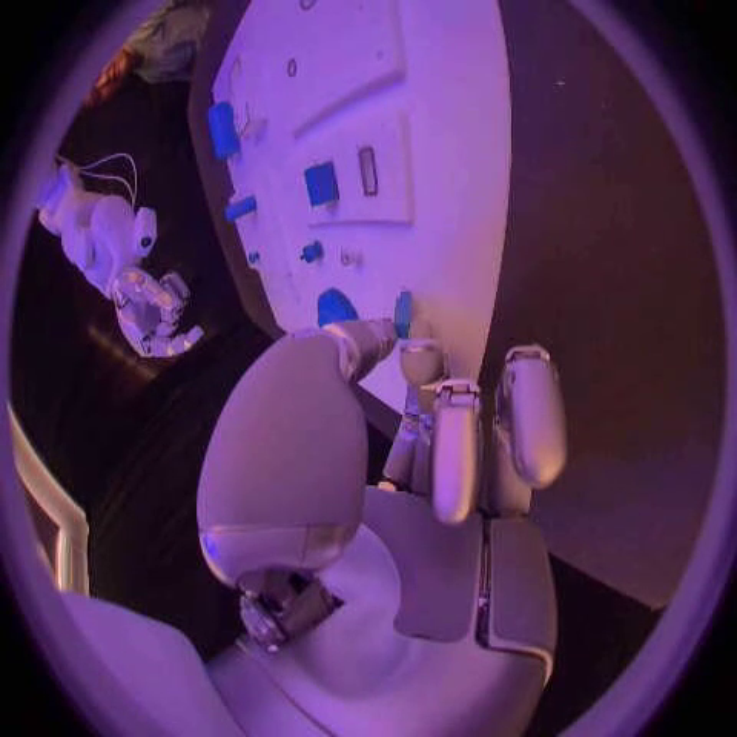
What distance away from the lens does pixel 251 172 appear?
184mm

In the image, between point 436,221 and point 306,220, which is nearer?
point 436,221

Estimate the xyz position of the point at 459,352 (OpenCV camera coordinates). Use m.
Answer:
(0.061, -0.009, 0.137)

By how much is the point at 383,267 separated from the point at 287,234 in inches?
4.95

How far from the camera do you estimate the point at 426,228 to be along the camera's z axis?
107 mm

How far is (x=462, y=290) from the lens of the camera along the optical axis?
0.369ft

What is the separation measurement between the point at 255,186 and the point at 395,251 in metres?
0.20

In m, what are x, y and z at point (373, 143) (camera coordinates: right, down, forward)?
(0.001, -0.102, 0.092)

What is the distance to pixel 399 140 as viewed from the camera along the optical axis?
8.3 cm

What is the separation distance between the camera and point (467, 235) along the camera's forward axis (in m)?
0.09

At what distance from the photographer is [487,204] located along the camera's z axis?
0.08m

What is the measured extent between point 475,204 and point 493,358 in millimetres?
74

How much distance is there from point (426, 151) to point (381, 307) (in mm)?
102

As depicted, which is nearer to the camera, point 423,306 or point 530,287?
point 530,287

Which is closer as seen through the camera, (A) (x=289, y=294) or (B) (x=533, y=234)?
(B) (x=533, y=234)

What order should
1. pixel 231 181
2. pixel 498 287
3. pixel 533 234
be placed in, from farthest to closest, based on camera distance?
pixel 231 181, pixel 498 287, pixel 533 234

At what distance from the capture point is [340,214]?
0.14 metres

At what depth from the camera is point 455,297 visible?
11.8cm

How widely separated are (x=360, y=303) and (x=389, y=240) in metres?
0.06

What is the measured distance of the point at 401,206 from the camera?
0.340ft

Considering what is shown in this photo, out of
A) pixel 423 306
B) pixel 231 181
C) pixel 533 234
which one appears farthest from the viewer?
pixel 231 181

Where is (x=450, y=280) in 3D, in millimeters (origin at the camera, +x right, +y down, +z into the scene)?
(47, -42, 115)

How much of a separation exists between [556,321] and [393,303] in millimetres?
111
